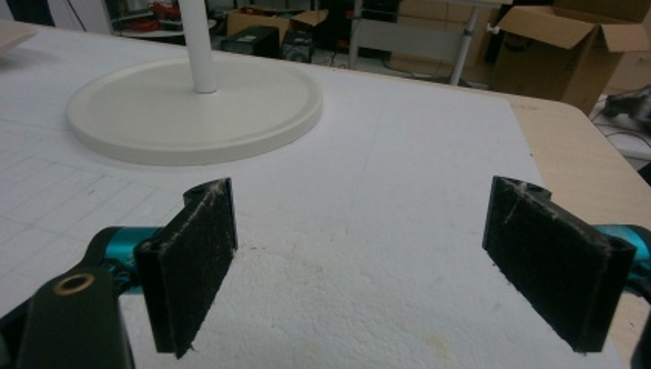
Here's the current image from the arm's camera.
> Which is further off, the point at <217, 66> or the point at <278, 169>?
the point at <217, 66>
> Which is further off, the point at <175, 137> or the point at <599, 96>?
the point at <599, 96>
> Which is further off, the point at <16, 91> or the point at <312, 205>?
the point at <16, 91>
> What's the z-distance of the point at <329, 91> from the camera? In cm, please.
33.8 centimetres
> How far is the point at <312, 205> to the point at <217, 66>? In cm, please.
23.0 centimetres
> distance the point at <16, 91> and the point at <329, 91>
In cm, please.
28.4 centimetres
